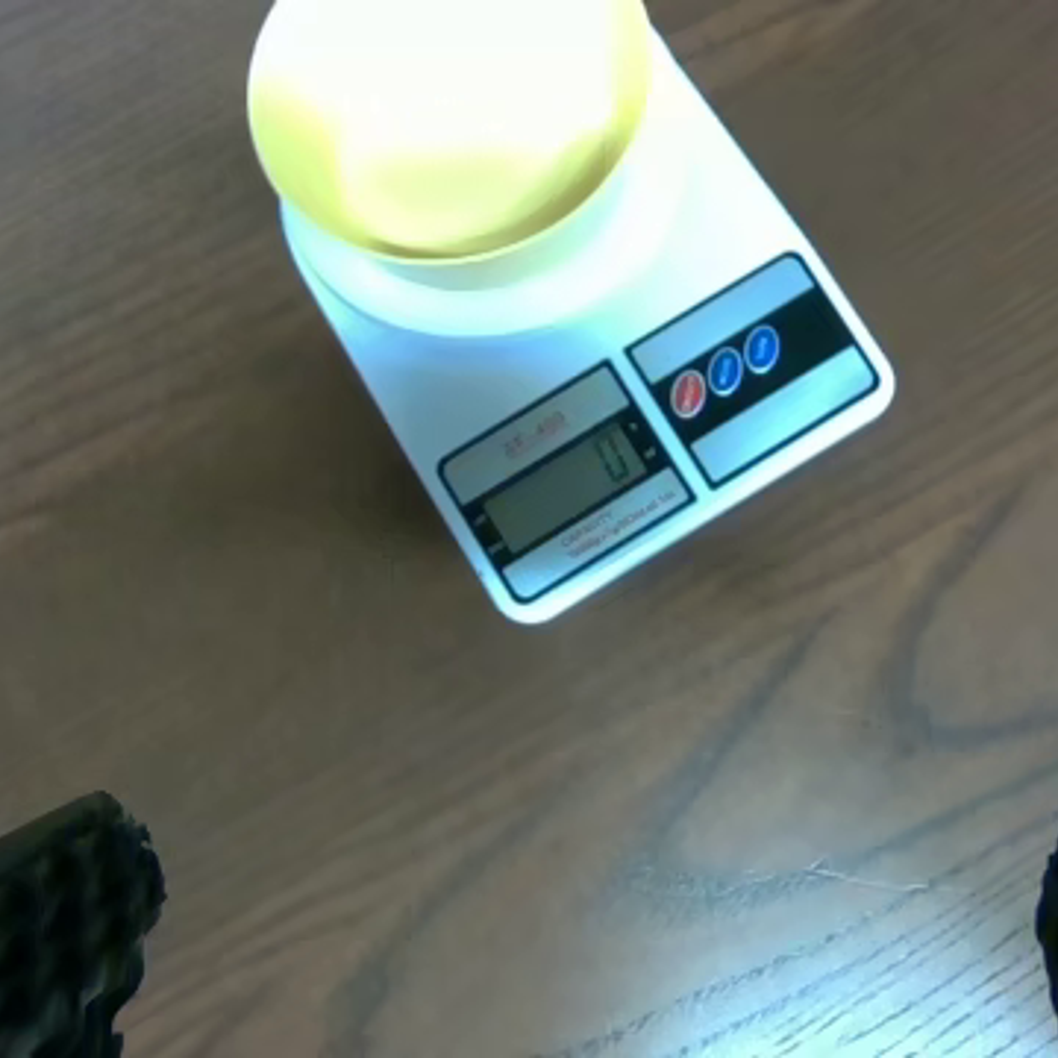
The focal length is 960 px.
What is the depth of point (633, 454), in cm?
31.4
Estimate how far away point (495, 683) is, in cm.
31.9
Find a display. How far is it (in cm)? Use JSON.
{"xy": [595, 468], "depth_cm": 31.4}
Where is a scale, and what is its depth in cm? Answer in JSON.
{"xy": [615, 368], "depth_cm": 31.7}
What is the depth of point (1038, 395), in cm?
32.6
